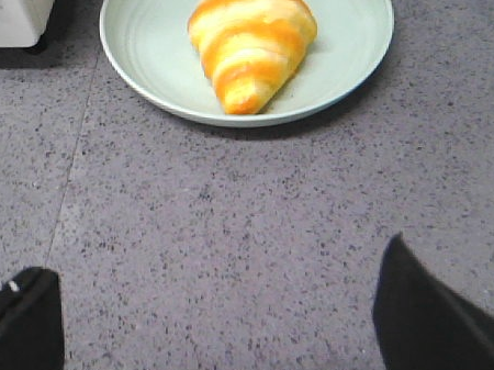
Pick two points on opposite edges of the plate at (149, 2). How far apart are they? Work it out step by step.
True span ≈ 19.1 cm
Opposite edges: (100, 26), (392, 26)
Span in the image = 392 − 100 = 292 px
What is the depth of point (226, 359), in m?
0.260
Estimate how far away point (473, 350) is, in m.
0.077
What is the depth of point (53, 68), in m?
0.383
